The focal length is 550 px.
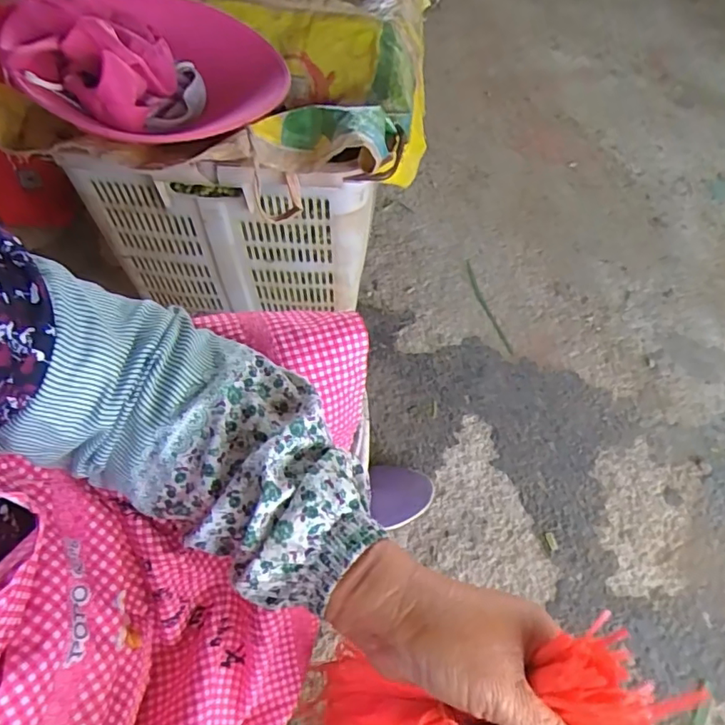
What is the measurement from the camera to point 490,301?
1015 millimetres

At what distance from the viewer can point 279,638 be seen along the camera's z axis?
1.462ft

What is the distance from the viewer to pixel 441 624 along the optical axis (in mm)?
270

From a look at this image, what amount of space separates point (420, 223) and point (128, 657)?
3.231 ft

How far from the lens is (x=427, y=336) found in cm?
95.4

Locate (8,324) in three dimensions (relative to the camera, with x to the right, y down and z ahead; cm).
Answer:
(-15.7, -1.7, 24.0)

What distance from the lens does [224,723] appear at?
0.401 m

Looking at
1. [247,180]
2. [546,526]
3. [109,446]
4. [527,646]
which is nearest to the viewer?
[527,646]

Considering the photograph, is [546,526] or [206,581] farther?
[546,526]

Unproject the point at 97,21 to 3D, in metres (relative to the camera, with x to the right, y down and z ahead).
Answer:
(-0.312, -0.400, 0.639)

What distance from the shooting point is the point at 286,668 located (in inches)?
17.50

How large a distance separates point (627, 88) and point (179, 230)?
111.7 cm

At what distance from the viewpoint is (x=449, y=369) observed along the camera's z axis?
0.922 meters

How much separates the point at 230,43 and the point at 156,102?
130mm

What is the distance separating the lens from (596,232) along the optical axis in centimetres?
111.3

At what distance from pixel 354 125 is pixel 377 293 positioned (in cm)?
44.0

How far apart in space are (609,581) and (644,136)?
0.997 m

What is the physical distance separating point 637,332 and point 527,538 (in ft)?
1.413

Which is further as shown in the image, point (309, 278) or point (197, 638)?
point (309, 278)

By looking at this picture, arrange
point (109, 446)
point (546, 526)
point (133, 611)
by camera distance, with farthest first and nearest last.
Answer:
point (546, 526), point (133, 611), point (109, 446)

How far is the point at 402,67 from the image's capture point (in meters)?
0.745

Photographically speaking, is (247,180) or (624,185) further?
(624,185)

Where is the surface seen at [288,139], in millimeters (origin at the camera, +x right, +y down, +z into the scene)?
(-87, -263, 644)
